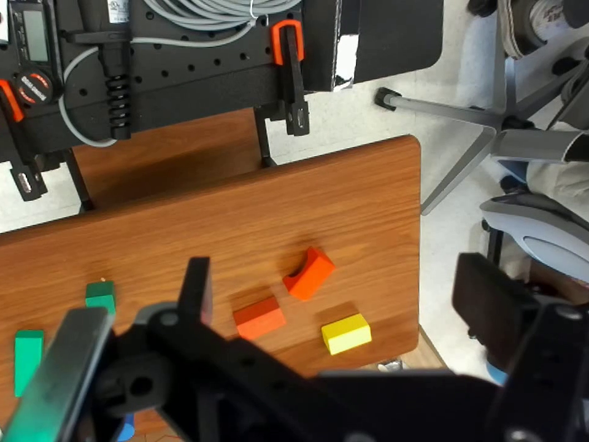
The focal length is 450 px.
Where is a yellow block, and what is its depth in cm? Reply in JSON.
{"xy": [345, 333], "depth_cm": 62.3}
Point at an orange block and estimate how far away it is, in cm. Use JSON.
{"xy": [304, 283], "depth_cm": 57.4}
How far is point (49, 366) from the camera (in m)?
0.09
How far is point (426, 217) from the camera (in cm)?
156.6
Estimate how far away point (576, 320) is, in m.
0.10
